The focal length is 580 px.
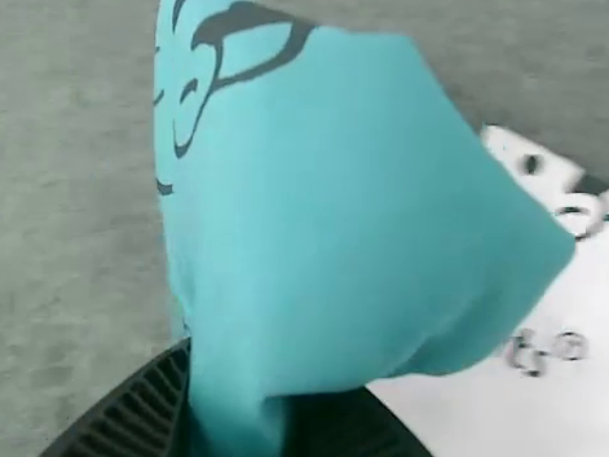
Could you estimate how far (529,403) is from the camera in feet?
0.834

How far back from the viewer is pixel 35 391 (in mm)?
315

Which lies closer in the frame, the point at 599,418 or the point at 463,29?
the point at 599,418

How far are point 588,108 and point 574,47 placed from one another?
4.5 cm

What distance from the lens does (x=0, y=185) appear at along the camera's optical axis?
36.3 cm

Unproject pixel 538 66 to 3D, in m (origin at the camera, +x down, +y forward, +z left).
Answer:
(-0.102, 0.380, -0.148)

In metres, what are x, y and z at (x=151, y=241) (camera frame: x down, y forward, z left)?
(0.008, 0.345, 0.091)

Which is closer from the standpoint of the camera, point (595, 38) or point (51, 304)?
point (51, 304)

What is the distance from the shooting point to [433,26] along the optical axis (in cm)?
39.4

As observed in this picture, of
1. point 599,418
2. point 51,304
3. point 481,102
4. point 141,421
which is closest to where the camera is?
point 141,421

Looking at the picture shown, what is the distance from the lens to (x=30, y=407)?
12.28 inches

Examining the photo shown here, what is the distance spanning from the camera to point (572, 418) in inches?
9.87

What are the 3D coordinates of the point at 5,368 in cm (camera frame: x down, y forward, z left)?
(7.8, 32.0, 16.7)

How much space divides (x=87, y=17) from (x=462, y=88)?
0.850 feet

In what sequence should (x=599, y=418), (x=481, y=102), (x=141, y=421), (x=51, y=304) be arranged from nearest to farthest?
(x=141, y=421) → (x=599, y=418) → (x=51, y=304) → (x=481, y=102)

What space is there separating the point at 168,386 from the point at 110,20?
36.2 cm

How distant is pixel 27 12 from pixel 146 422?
0.402 metres

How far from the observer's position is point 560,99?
371mm

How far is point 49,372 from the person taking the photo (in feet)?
1.046

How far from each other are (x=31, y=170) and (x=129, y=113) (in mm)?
71

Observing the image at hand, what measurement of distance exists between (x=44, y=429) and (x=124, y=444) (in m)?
0.253

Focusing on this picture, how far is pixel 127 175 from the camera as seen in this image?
14.26 inches

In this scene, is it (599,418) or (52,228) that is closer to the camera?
(599,418)
